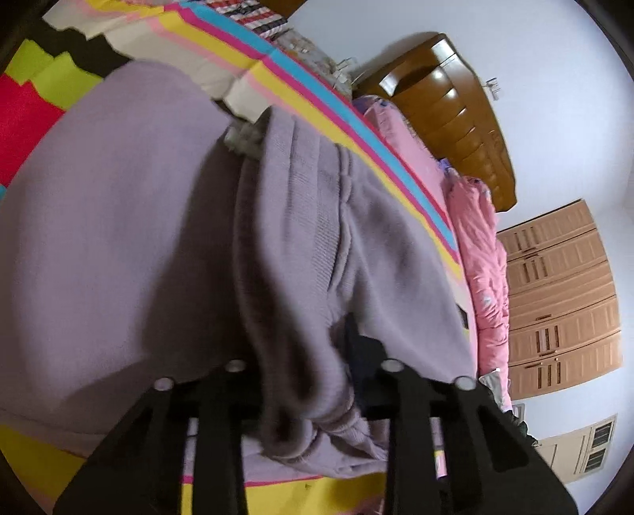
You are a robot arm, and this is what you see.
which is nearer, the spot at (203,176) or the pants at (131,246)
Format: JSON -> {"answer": "pants at (131,246)"}
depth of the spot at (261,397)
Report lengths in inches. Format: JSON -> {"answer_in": 2.7}
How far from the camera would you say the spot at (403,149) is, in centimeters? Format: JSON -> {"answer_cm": 87.9}
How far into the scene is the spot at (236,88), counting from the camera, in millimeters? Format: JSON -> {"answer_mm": 174}
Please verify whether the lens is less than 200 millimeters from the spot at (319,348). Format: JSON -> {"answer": true}
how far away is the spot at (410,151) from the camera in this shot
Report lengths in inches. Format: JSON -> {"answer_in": 37.1}
